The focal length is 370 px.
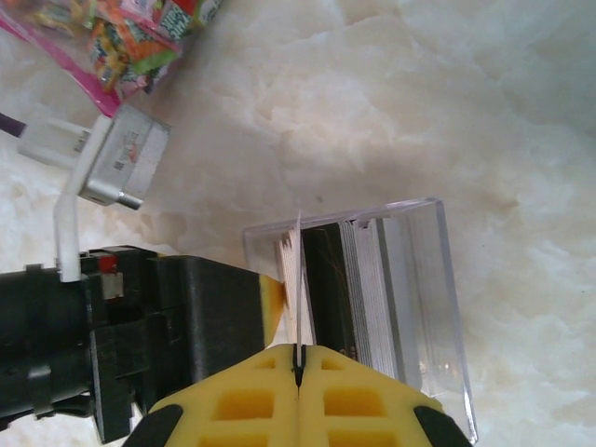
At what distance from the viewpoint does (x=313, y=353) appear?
0.276 ft

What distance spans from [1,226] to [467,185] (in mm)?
366

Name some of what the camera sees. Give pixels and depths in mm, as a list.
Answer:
- tray (419, 279): 212 mm

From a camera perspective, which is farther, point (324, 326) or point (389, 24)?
point (389, 24)

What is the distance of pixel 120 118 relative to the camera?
15.2 cm

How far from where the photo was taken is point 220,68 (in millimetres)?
248

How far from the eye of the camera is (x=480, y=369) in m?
0.203

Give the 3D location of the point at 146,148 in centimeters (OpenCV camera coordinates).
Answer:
(-6.5, -3.4, 15.8)

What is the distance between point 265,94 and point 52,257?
217 mm

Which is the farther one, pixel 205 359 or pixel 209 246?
pixel 209 246

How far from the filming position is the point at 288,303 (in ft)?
0.639

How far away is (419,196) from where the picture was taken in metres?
0.212

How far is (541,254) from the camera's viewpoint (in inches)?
7.65

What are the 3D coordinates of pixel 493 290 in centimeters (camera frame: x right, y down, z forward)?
(10.8, 3.5, 20.1)

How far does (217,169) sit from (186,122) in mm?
42

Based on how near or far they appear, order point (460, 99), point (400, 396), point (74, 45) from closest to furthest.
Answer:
1. point (400, 396)
2. point (460, 99)
3. point (74, 45)

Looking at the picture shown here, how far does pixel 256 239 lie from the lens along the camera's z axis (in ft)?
0.790

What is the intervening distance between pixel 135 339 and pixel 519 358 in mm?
194
